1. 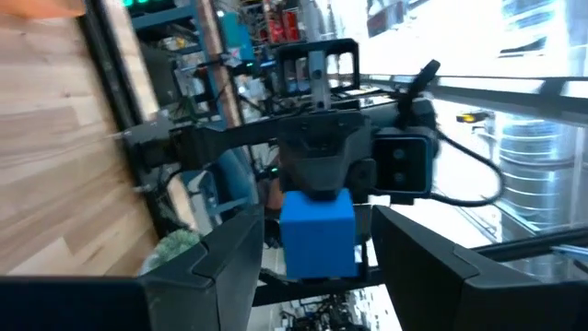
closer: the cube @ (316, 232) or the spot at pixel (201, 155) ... the cube @ (316, 232)
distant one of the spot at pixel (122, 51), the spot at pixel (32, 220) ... the spot at pixel (122, 51)
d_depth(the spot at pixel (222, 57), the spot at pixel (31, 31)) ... 107.2 cm
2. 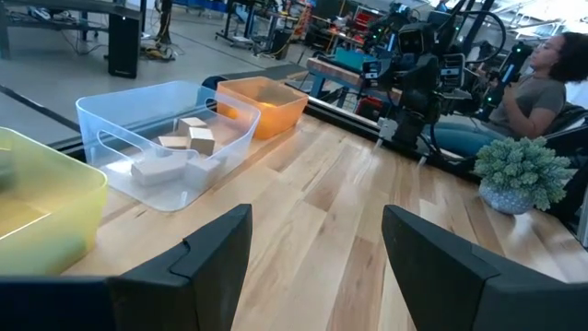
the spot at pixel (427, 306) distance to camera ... 7.9 cm
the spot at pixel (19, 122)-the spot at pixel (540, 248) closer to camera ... the spot at pixel (540, 248)
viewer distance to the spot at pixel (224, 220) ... 8.8 cm
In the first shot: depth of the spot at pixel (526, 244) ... 63.8 cm
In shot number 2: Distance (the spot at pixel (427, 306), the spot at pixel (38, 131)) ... 231.4 cm
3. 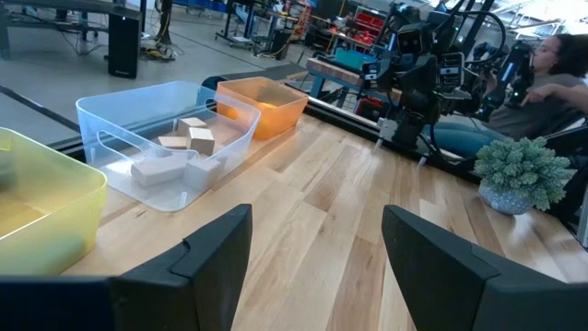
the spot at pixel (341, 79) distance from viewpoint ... 167.9 cm
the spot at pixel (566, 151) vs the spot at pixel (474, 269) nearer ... the spot at pixel (474, 269)
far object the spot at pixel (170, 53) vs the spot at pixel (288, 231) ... the spot at pixel (170, 53)
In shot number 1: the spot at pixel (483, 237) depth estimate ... 327.6 cm
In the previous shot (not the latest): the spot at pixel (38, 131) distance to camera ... 177.1 cm
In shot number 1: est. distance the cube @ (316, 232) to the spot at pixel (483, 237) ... 386.7 cm
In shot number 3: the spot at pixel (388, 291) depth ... 30.6 cm
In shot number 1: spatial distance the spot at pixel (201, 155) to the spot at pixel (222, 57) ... 105.3 cm
